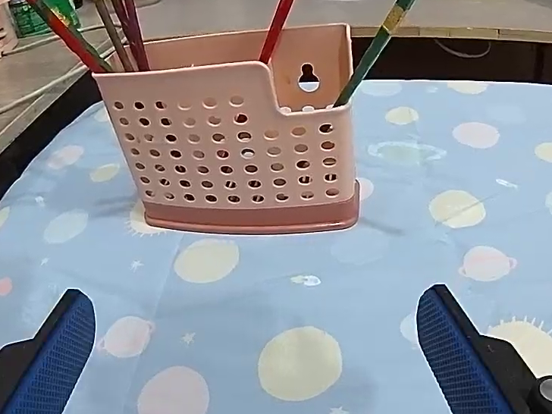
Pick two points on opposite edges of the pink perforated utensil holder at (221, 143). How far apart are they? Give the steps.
Actual size ~ 15.9 cm
Edge pixels: (220, 33), (236, 233)
Apparent size = sqrt((236 - 220)**2 + (233 - 33)**2) = 201 px
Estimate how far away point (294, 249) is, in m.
0.35
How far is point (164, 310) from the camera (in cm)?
32.6
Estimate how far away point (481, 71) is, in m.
0.71
